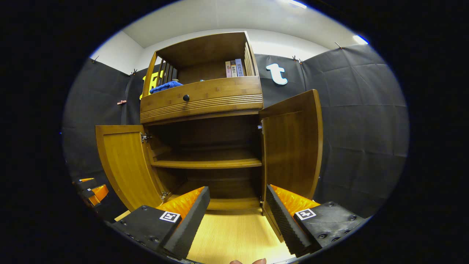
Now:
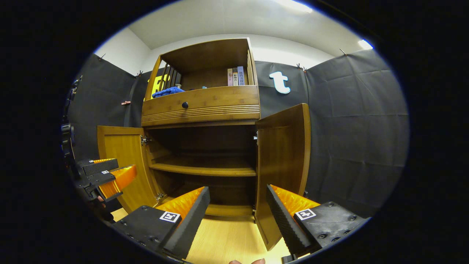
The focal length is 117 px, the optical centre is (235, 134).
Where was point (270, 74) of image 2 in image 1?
[267, 66]
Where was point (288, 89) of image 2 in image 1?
[285, 80]
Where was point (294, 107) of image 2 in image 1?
[303, 94]
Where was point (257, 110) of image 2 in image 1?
[260, 100]
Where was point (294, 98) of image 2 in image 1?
[292, 89]
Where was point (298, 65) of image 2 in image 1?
[294, 57]
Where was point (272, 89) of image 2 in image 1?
[269, 80]
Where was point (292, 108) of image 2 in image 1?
[302, 94]
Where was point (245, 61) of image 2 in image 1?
[243, 54]
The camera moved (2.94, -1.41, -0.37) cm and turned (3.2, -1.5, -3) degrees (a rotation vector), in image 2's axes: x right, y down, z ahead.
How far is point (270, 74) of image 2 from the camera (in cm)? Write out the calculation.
In image 1: (267, 66)
Lens distortion: too large to triangulate
Depth ~ 99.8 cm
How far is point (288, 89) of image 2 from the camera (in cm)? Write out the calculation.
In image 1: (285, 80)
Lens distortion: too large to triangulate
Depth ~ 98.8 cm
